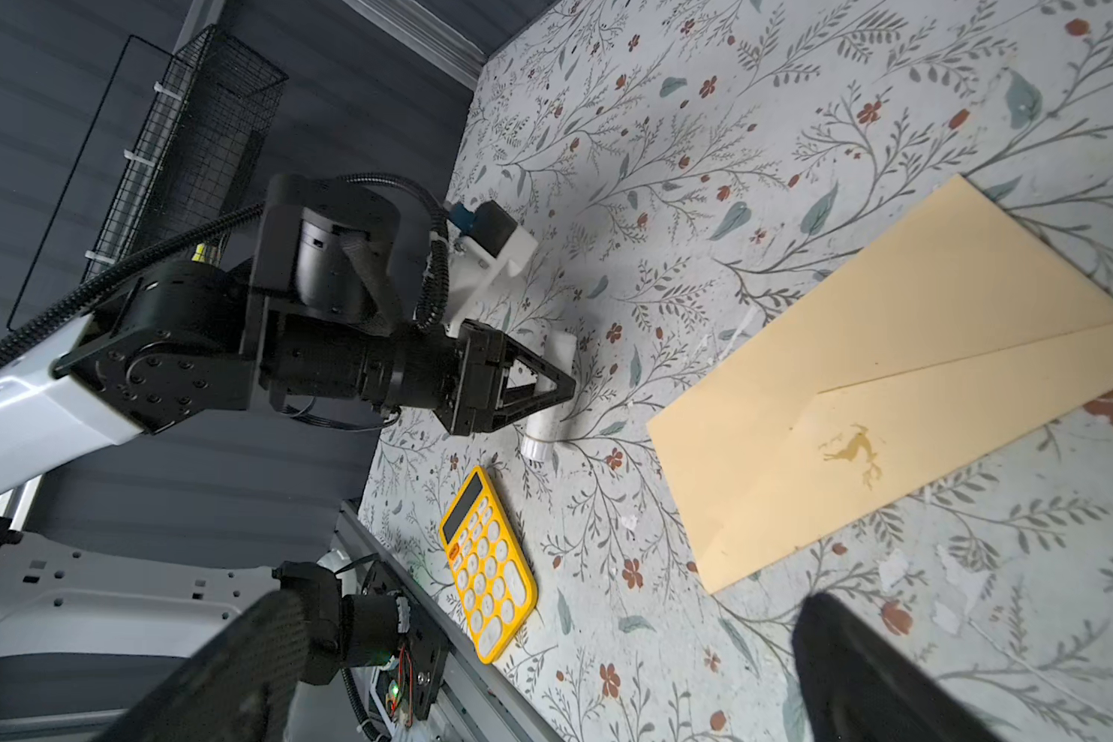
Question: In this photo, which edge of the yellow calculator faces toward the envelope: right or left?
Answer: right

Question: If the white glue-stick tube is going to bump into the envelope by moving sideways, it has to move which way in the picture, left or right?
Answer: right

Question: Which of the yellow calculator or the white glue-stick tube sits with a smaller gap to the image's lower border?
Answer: the yellow calculator

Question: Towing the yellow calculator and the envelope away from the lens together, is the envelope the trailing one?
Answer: yes

